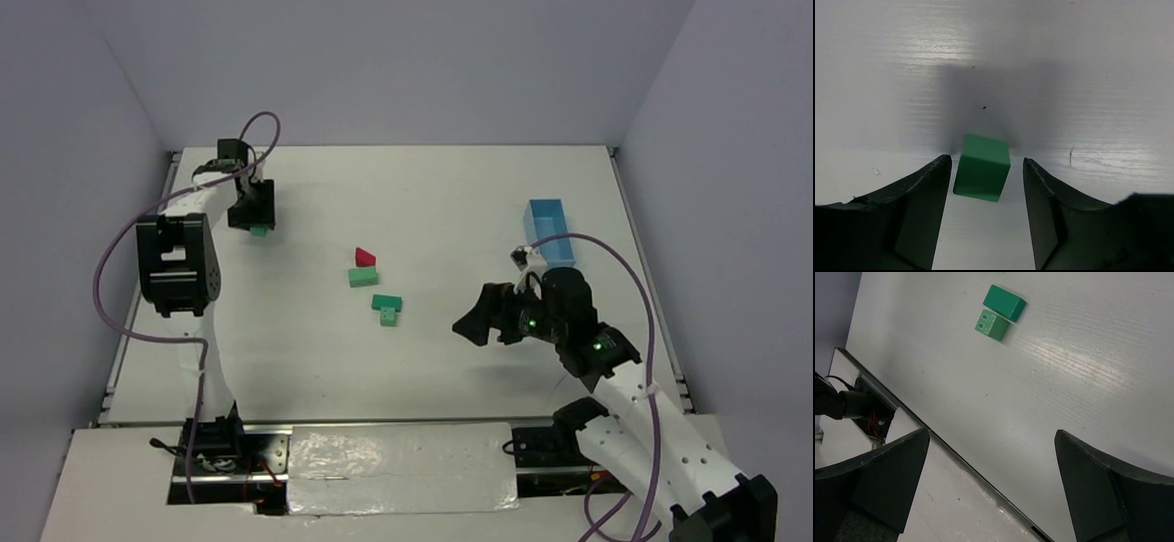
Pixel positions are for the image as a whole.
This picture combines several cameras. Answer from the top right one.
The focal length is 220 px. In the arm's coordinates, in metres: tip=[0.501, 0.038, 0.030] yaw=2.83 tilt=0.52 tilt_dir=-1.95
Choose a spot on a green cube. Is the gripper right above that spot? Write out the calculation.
Green cube: at (982, 175)
Spot straight below the gripper: (985, 161)
Gap right in the picture ~ -0.002 m
Gap up in the picture ~ 0.003 m
Picture right, in the arm's axes = (cos(yaw), sin(yaw)) = (cos(2.83), sin(2.83)) = (-0.952, 0.307)
Picture up, in the arm's axes = (-sin(yaw), cos(yaw)) = (-0.307, -0.952)
Move = gap right * picture right + gap up * picture up = -0.002 * (-0.952, 0.307) + 0.003 * (-0.307, -0.952) = (0.001, -0.003) m
Goal = tip + move = (0.501, 0.038) + (0.001, -0.003) = (0.502, 0.035) m
Distance to move = sqrt(0.001**2 + (-0.003)**2) = 0.003 m
Lined up (within 0.02 m)? 0.003 < 0.02, so yes
